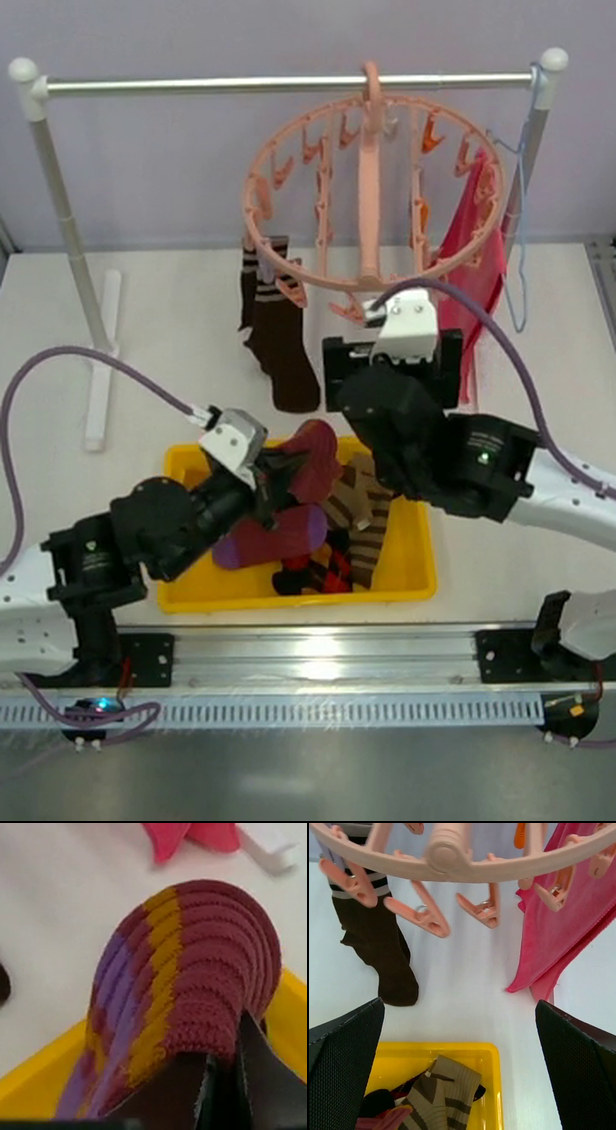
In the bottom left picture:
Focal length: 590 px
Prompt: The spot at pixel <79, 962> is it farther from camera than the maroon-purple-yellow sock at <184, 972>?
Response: yes

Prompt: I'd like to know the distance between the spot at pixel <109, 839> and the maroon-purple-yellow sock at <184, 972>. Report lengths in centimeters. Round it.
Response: 45 cm

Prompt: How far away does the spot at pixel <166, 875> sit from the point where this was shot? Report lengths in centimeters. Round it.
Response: 54 cm

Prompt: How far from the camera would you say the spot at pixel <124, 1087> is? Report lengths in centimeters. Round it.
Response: 11 cm

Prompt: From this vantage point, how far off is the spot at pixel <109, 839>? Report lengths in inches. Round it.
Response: 22 in

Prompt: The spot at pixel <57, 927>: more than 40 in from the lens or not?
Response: no

